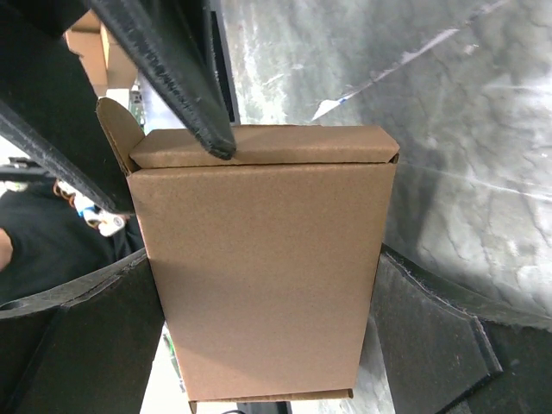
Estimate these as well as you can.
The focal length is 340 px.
How far does the camera sit from the little side ear at [111, 129]?
Answer:
Approx. 3.8 inches
how about point [516, 155], is it farther than 6 inches from the camera
Answer:
No
What depth does the camera see point [201, 266] at?
Answer:
Approx. 4.7 inches
